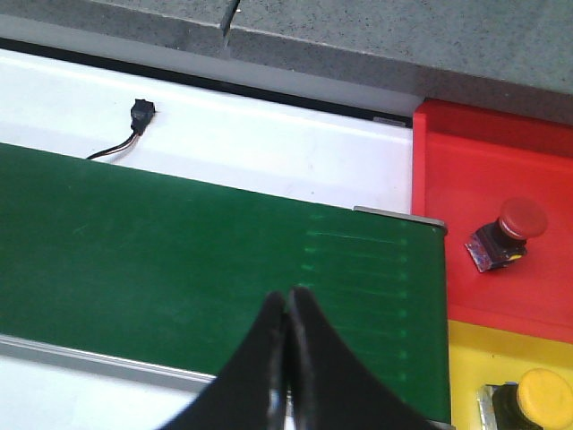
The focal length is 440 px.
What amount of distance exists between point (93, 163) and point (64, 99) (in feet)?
0.578

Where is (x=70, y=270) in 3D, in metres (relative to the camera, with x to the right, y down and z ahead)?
(-0.152, 0.047, 0.317)

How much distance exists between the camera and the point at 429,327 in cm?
31.8

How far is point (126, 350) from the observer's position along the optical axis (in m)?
0.291

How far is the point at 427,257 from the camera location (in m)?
0.348

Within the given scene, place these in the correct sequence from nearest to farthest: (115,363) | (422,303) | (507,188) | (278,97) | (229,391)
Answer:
(229,391)
(115,363)
(422,303)
(507,188)
(278,97)

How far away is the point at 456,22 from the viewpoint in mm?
480

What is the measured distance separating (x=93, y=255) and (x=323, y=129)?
0.287 m

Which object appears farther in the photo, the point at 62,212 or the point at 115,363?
the point at 62,212

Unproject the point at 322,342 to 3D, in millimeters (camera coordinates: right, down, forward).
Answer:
(8, 26, 85)

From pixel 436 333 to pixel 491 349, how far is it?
96mm

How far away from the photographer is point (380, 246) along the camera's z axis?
1.144 ft

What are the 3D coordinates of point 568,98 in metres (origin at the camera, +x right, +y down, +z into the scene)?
(0.279, -0.103, 0.435)

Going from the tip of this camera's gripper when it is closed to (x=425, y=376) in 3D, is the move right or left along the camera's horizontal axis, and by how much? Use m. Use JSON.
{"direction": "right", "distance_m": 0.093}

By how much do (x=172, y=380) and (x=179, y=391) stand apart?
0.150ft

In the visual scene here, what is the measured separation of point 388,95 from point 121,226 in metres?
0.318

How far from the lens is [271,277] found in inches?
12.91

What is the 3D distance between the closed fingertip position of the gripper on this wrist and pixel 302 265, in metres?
0.219

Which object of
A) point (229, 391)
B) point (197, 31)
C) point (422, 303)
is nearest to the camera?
point (229, 391)

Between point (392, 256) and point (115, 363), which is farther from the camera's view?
point (392, 256)

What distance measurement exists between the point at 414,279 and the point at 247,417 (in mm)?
295

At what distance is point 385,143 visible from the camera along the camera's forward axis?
50.2cm

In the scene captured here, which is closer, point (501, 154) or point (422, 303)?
point (422, 303)

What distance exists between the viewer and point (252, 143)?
48.5 cm

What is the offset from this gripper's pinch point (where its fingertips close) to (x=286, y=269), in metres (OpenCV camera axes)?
(-0.001, 0.017, 0.215)

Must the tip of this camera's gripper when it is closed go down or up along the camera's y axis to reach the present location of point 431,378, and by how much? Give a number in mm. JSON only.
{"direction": "down", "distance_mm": 85}

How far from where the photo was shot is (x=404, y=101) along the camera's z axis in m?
0.496
